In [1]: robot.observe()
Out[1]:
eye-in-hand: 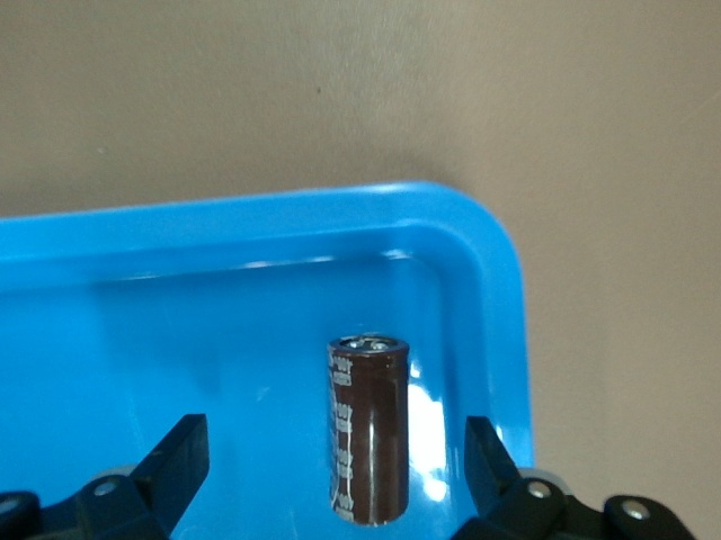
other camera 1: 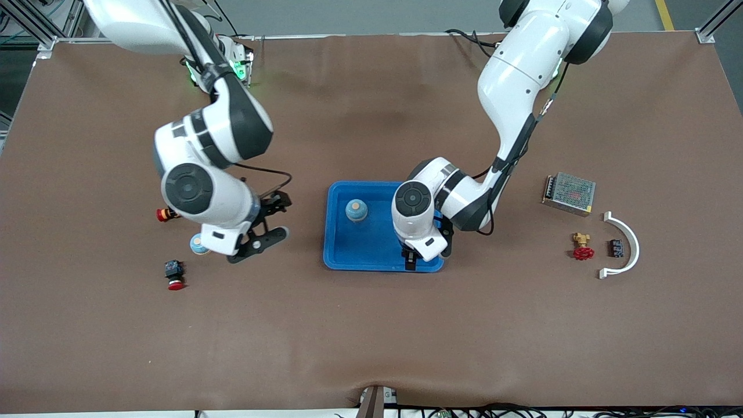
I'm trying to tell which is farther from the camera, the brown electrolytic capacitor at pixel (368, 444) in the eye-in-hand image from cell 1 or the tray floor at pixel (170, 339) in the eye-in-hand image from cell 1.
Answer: tray floor
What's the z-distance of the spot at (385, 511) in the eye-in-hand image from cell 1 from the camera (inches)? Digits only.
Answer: 6.0
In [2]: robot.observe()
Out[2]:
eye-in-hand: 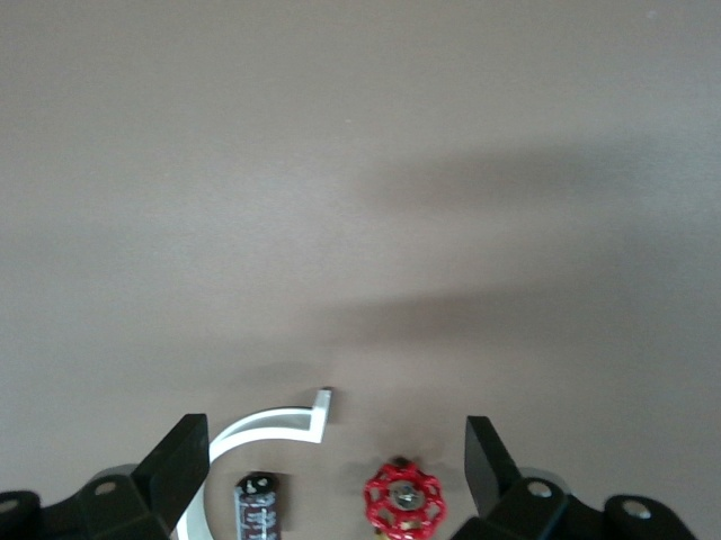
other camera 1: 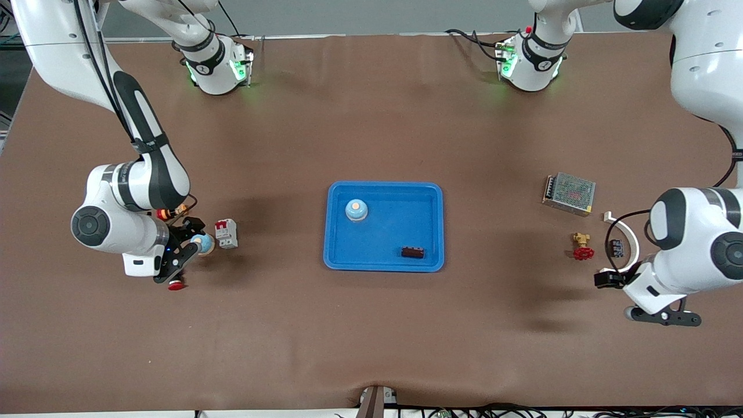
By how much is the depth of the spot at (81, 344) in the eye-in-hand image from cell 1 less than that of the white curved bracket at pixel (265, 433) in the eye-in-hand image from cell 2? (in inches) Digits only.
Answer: 4.1
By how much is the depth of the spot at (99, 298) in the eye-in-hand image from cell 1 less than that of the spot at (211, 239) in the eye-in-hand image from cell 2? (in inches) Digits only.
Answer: 4.6
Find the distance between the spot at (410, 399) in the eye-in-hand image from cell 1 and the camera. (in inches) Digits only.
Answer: 6.9
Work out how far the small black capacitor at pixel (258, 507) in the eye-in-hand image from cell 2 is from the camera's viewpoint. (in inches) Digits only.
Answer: 11.3
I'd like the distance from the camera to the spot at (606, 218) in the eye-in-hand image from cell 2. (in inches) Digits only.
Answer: 10.2
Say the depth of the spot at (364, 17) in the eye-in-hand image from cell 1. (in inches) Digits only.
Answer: 6.6
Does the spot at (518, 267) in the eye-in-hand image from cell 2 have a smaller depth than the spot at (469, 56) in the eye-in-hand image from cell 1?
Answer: nope
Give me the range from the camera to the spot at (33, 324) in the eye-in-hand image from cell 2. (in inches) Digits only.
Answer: 12.3
